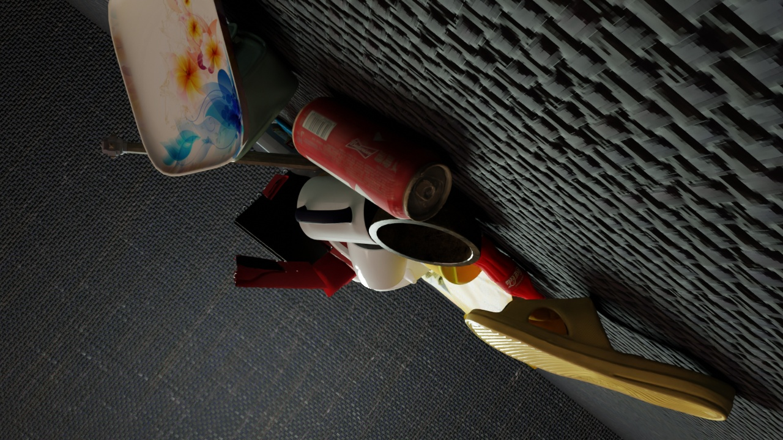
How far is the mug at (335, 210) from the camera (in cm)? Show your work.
Edges: (295, 212), (365, 212)
Real size ≈ 8.2 cm
Apparent size = 365 − 295 = 70 px
Focal length ≈ 560 px
Distance from the camera = focal length × real size / apparent size = 560 × 8.2 / 70 = 65.6 cm
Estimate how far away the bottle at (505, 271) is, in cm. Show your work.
Edges: (481, 241), (544, 298)
Real size ≈ 10.1 cm
Apparent size = √((544 − 481)² + (298 − 241)²) = 85 px
Distance from the camera = focal length × real size / apparent size = 560 × 10.1 / 85 = 66.5 cm
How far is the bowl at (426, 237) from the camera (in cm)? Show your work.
Edges: (382, 247), (473, 216)
Real size ≈ 10.4 cm
Apparent size = √((473 − 382)² + (247 − 216)²) = 96 px
Distance from the camera = focal length × real size / apparent size = 560 × 10.4 / 96 = 60.7 cm
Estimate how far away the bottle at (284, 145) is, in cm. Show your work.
Edges: (270, 125), (326, 174)
Real size ≈ 13.9 cm
Apparent size = √((326 − 270)² + (174 − 125)²) = 74 px
Distance from the camera = focal length × real size / apparent size = 560 × 13.9 / 74 = 105.2 cm
